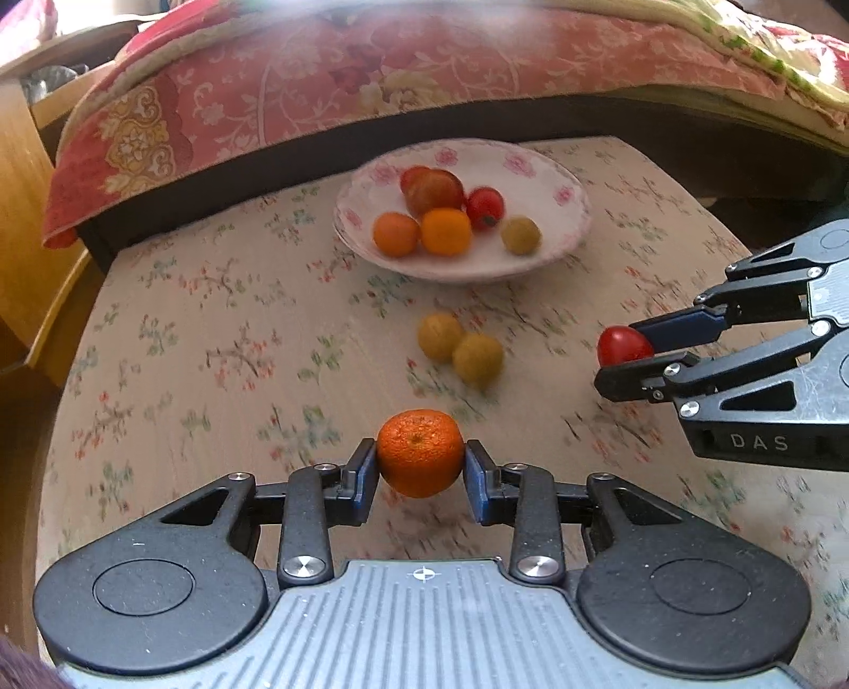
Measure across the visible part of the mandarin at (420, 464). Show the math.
True span ≈ 3.3 cm
Edge pixels: (420, 409), (420, 498)
Span in pixels = 498 − 409 = 89 px
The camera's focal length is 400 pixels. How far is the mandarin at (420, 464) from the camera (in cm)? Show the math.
Distance from the camera = focal length × true span / span in pixels = 400 × 3.3 / 89 = 14.8 cm
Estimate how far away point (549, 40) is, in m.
0.287
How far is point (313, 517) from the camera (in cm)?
7.9
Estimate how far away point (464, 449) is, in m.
0.145
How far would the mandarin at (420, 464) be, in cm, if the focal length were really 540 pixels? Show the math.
Distance from the camera = focal length × true span / span in pixels = 540 × 3.3 / 89 = 20.0 cm
